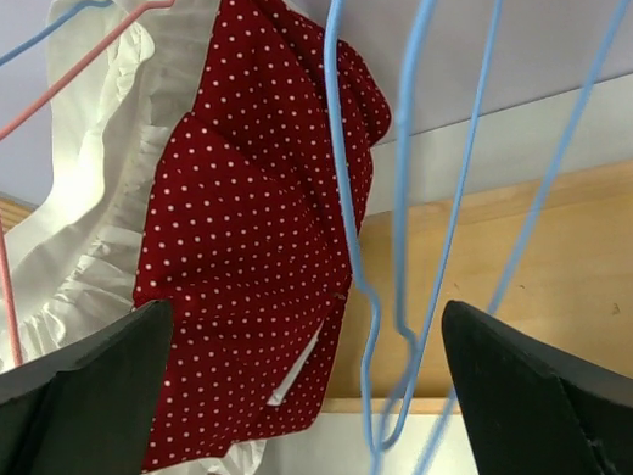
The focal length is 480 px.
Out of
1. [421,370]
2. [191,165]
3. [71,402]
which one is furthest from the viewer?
[421,370]

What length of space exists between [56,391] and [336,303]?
0.392m

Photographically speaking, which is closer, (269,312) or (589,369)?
(589,369)

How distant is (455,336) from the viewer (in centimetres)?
13.7

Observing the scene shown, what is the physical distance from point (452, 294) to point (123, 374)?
0.493 meters

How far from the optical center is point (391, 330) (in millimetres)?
581

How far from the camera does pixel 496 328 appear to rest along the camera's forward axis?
11.5cm

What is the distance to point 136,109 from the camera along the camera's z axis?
0.339 m

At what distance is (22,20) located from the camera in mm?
481

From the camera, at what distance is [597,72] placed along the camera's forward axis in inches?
20.95

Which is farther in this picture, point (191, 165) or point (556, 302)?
point (556, 302)

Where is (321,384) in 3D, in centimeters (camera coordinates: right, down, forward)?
(0.6, 15.8, 50.9)

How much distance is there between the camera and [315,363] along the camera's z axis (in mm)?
485

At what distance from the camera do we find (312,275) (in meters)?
0.410

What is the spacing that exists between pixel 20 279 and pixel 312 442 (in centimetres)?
42.8

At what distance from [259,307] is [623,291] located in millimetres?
364

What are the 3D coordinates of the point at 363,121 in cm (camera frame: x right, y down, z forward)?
(4.5, -11.3, 46.7)

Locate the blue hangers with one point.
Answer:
(404, 257)
